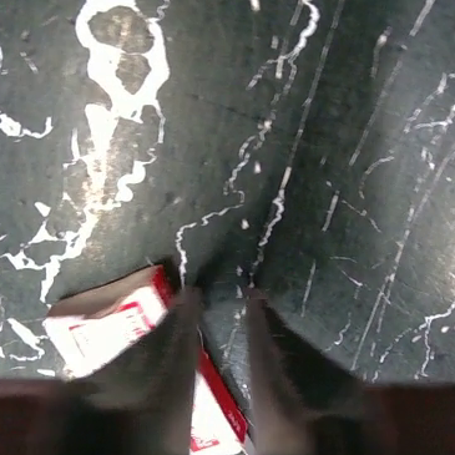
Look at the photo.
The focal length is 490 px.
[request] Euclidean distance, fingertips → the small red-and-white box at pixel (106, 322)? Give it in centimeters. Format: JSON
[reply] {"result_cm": 3.6}
